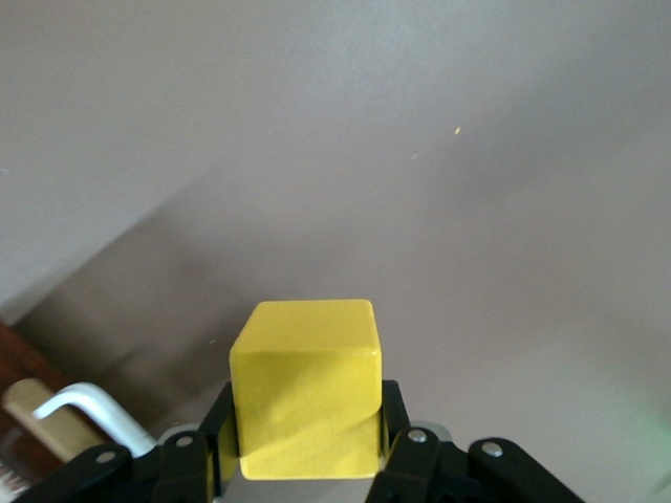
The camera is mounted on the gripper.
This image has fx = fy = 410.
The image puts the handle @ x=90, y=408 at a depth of 0.257 m.
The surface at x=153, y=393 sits 0.414 m from the camera.
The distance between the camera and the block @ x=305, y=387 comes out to 0.136 m.
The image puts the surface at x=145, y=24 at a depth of 0.333 m.
